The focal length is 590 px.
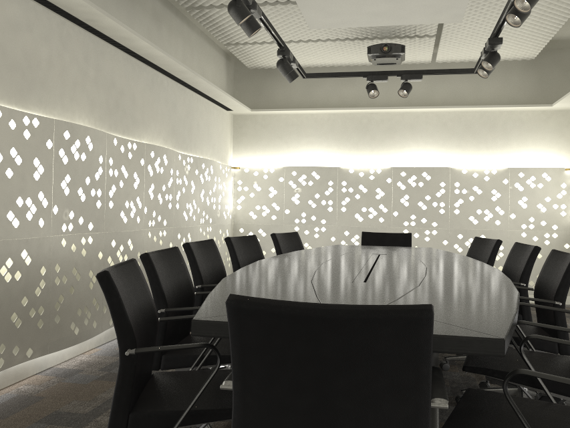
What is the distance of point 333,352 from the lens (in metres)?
1.17

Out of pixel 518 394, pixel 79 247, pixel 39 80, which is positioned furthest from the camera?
pixel 79 247

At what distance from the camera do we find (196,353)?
2264 millimetres

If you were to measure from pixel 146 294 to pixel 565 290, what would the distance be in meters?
1.84

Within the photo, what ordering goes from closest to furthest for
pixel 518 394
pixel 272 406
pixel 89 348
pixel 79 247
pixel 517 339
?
pixel 272 406 → pixel 517 339 → pixel 518 394 → pixel 79 247 → pixel 89 348

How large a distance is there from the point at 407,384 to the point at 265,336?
0.97ft

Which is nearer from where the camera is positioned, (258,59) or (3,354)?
(3,354)

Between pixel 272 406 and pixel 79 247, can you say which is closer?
pixel 272 406

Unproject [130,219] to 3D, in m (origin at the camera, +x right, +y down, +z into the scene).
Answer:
(-1.09, 0.04, 4.18)

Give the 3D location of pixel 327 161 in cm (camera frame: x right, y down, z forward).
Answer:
(48, -59, 669)

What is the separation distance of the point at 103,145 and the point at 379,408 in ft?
9.99

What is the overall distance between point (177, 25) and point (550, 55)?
3.89 meters

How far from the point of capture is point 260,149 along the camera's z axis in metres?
6.85

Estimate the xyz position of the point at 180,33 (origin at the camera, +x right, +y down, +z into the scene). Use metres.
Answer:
(-0.93, -1.60, 5.22)

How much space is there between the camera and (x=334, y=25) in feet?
12.8

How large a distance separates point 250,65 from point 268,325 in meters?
5.58

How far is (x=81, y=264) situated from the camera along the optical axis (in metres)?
3.60

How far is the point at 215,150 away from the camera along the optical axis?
20.6 ft

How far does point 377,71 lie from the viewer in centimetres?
495

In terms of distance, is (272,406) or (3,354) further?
(3,354)

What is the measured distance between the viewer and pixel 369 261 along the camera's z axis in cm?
325

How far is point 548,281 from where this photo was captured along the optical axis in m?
2.93

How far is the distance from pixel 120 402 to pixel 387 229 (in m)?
5.07
